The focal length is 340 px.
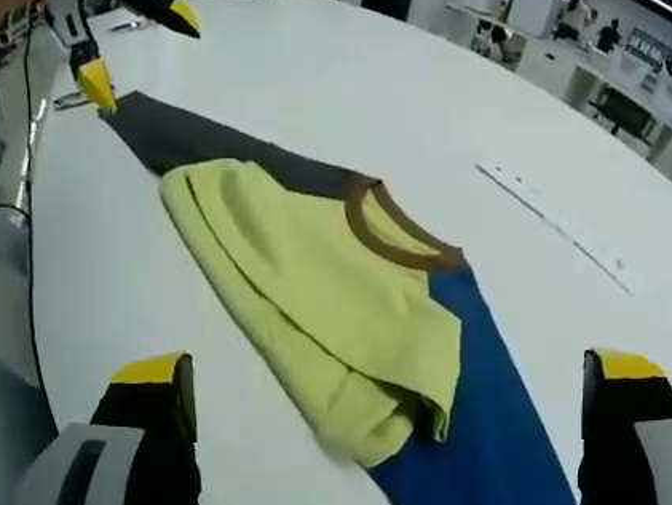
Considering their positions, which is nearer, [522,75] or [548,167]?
[548,167]

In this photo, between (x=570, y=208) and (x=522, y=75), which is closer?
(x=570, y=208)

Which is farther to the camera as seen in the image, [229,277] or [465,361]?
[229,277]

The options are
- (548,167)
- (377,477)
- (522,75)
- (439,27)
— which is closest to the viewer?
(377,477)

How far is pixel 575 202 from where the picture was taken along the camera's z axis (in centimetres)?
41.6

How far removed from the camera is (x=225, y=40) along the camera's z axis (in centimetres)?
68.7

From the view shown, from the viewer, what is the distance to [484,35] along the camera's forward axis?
2.295 m

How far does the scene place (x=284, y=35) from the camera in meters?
0.738

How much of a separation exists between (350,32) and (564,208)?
0.775 meters

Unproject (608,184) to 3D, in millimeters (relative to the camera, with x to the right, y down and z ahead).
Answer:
(506, -113, 470)

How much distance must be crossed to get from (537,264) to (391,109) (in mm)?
344

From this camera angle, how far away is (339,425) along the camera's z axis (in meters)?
0.207

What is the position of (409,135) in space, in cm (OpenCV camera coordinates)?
(10.7, -17.3, 47.0)

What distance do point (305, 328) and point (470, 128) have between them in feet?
1.467

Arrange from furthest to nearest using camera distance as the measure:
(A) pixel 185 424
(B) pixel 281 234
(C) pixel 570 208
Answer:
(C) pixel 570 208 > (B) pixel 281 234 > (A) pixel 185 424

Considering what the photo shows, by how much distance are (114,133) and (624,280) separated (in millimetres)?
741

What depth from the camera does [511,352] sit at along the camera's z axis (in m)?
0.259

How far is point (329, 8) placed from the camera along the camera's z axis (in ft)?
3.417

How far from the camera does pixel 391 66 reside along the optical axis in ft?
2.168

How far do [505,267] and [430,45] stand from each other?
2.738 ft

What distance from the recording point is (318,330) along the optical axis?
0.846ft

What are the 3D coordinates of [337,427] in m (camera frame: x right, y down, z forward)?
(-0.003, 0.118, 0.207)

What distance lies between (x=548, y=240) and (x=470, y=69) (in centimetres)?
62.3
